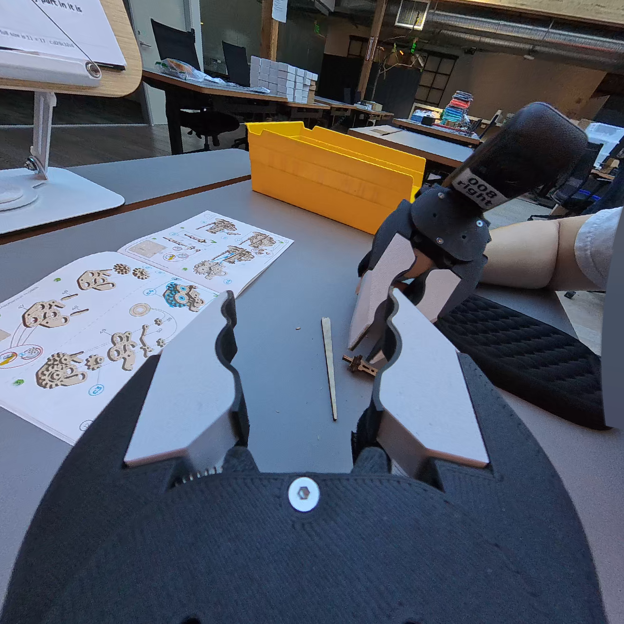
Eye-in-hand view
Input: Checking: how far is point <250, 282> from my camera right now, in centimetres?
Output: about 28.2 cm
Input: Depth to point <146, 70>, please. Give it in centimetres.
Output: about 177.8 cm
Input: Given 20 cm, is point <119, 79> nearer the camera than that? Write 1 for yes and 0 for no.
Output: 0
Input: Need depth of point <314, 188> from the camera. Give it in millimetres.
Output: about 437 mm
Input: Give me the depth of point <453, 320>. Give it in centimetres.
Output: about 27.4 cm
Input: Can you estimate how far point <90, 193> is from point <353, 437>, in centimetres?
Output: about 44.6 cm
